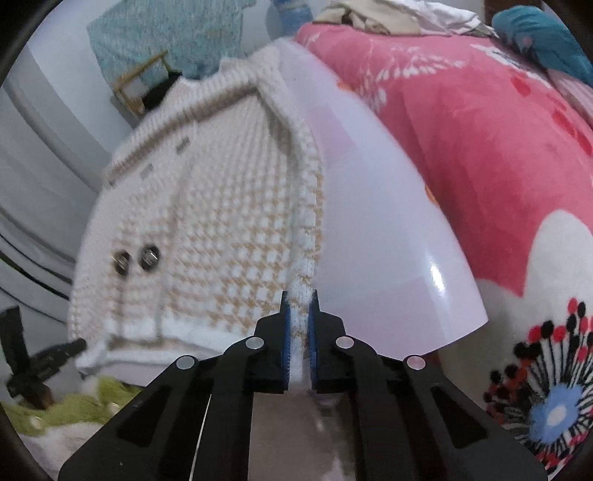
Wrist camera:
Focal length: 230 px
* **pixel column 278, row 174 z-depth (meters):** 0.20
* **pixel column 365, row 64 camera distance (meters):** 0.25
* **pixel column 250, row 78 depth estimate (meters):** 0.30
* **pixel column 231, row 353 observed depth (meters):** 0.07
* **which nearer pixel column 190, row 194 or pixel column 432, row 144:** pixel column 432, row 144
* **pixel column 126, row 116 distance from lens (meters):** 1.26
* **pixel column 365, row 64 distance from pixel column 126, row 116 (meters):** 2.02
